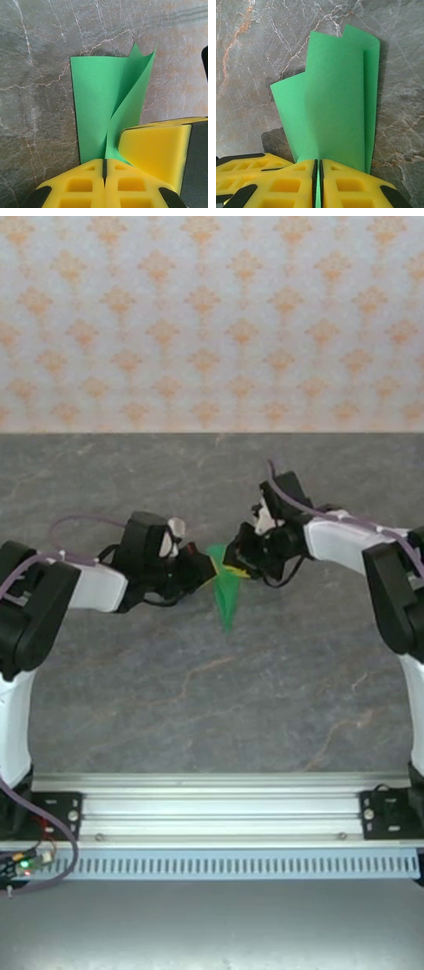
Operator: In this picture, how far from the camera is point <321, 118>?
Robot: Approx. 8.4 cm.
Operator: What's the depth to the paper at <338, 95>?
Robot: Approx. 7.4 cm.
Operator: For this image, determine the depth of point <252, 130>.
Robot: Approx. 15.3 cm.
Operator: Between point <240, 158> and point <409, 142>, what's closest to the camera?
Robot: Point <409, 142>.
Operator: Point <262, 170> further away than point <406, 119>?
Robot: Yes.
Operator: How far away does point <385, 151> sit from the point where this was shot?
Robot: Approx. 7.0 cm.
